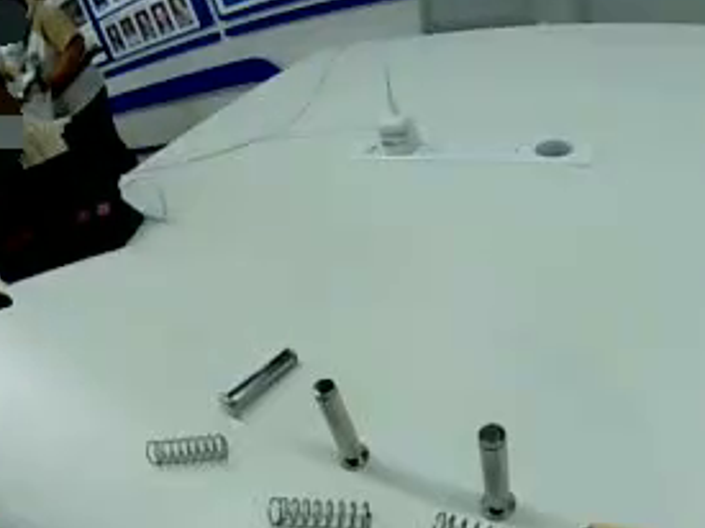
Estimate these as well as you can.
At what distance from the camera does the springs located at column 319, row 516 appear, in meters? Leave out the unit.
0.245
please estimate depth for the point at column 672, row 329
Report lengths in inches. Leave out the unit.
11.1
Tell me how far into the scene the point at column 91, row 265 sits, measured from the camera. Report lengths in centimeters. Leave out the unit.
59.2
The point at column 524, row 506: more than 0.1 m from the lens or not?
yep
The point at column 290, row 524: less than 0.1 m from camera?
nope
